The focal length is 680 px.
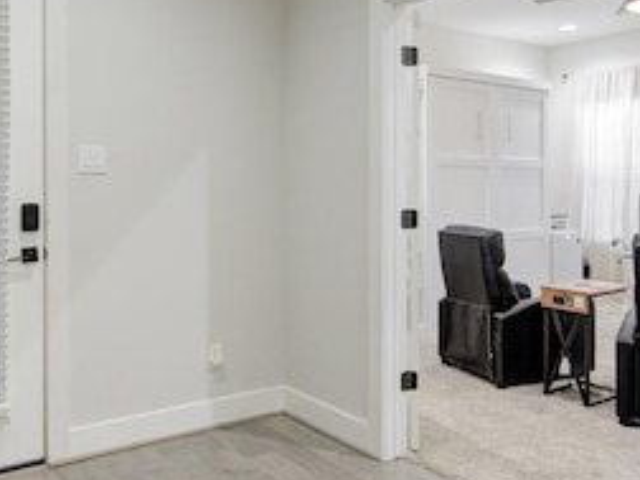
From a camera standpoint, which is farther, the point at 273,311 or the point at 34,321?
the point at 273,311

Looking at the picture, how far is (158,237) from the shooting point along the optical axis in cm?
320

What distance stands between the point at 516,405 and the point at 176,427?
6.36 feet

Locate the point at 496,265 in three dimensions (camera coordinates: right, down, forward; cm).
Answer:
(111, 16, 442)

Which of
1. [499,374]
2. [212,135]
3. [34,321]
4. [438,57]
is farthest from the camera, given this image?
[438,57]

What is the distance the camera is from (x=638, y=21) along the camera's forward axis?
619 cm

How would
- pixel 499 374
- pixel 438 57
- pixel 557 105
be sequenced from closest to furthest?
1. pixel 499 374
2. pixel 438 57
3. pixel 557 105

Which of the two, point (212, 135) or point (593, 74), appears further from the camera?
point (593, 74)

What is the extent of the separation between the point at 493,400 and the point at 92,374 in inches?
91.1

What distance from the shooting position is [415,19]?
310 cm

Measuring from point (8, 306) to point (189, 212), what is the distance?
0.95m

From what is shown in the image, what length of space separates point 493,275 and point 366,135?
1.68 m

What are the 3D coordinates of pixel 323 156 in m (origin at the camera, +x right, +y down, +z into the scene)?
(0.01, -0.43, 3.39)

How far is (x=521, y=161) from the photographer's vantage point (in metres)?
6.81

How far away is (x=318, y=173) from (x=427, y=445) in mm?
1416

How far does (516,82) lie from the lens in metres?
6.64

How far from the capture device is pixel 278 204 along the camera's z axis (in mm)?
3664

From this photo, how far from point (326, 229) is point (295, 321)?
0.56m

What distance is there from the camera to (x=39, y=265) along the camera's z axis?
2837mm

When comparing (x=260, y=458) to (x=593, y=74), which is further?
(x=593, y=74)

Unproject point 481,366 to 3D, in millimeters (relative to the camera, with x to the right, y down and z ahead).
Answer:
(1033, 822, 4522)

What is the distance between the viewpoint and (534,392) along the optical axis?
4.24 meters

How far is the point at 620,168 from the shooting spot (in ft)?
22.0
